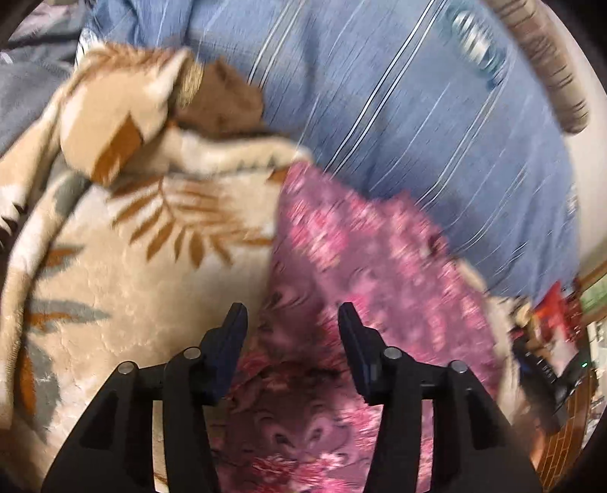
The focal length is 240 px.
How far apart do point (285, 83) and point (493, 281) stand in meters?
0.588

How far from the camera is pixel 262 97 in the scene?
23.0 cm

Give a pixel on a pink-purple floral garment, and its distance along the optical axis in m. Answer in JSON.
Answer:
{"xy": [373, 265], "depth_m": 0.208}

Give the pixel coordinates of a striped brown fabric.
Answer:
(540, 56)

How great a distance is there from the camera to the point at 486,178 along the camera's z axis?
0.950 feet

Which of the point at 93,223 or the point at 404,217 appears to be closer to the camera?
the point at 93,223

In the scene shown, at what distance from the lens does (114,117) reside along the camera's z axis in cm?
10.8

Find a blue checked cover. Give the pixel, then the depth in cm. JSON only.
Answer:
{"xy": [418, 113], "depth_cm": 24.3}

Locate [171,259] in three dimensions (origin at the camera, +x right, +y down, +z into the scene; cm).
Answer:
(-8.7, 0.9, 13.8)

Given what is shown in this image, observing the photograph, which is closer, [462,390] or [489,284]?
[462,390]

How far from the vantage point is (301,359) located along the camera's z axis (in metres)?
0.135

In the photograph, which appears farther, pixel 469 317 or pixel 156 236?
pixel 469 317

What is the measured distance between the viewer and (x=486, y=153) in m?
0.266

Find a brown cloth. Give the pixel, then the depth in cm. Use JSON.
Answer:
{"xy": [224, 101], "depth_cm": 18.0}

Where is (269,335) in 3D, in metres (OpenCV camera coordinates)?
(-0.020, 0.053, 0.132)

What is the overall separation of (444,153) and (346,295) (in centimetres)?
25.9

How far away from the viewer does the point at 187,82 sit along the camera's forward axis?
14.7 centimetres

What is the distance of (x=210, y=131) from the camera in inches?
7.15

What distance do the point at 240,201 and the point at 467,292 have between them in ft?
1.185

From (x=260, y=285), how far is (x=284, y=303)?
0.027 meters

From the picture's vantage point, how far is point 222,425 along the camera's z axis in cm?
9.9
